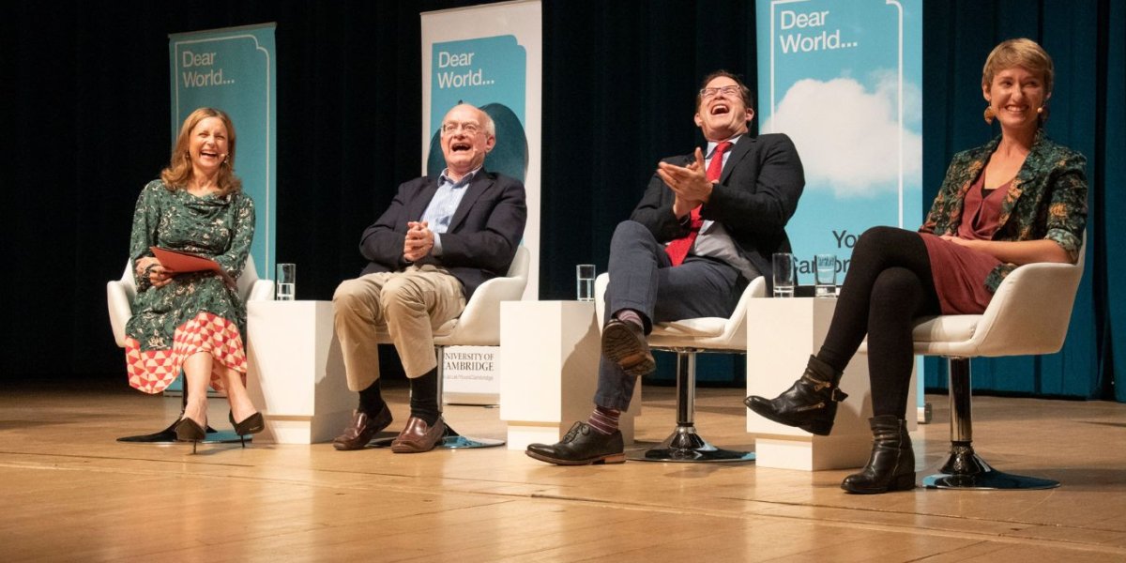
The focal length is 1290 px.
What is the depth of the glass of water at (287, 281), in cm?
415.2
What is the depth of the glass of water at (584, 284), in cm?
387.1
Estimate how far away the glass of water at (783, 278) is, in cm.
342.0
